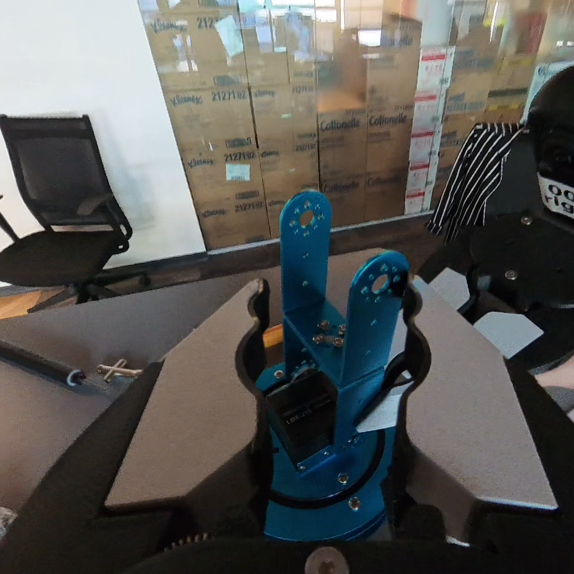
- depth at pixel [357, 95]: 244cm.
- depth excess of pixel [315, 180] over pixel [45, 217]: 43cm.
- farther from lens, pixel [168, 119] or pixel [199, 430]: Pixel [168, 119].
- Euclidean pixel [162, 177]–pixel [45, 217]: 65cm.
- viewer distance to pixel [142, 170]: 236cm.
